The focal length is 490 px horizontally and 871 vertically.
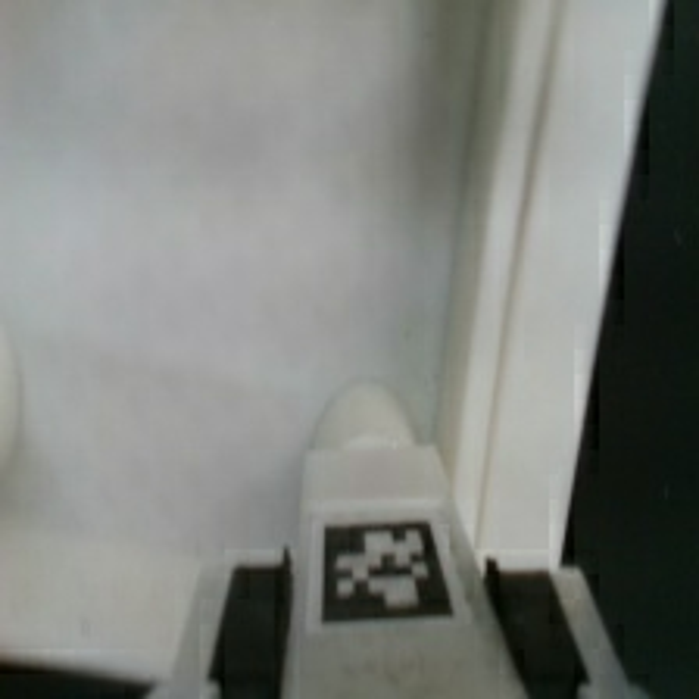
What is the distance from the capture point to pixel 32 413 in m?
0.140

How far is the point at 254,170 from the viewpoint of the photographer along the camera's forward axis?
13.4 cm

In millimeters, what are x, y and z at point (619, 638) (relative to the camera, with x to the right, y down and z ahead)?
(85, 53, 158)

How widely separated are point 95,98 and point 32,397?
5.2cm

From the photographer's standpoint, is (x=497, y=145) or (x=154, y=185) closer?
(x=497, y=145)

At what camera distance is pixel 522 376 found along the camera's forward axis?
11.6 centimetres

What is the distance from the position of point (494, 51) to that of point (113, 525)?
130 mm

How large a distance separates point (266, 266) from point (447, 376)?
0.173 feet

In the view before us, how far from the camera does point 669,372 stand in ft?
0.481

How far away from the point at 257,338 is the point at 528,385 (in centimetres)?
7.3

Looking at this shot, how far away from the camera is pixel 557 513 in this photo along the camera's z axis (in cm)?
12.1

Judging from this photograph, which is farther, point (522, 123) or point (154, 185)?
point (154, 185)

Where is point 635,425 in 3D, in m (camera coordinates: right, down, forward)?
(0.084, 0.014, 0.149)

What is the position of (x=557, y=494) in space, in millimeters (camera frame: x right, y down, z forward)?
(49, 21, 120)

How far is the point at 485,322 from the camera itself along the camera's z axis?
0.378 feet

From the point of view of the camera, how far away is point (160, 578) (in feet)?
0.462

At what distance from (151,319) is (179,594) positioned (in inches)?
1.73

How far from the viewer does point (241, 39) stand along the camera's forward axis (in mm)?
129

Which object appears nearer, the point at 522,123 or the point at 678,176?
the point at 522,123

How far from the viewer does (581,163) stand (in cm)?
11.0

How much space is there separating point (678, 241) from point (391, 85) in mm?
86
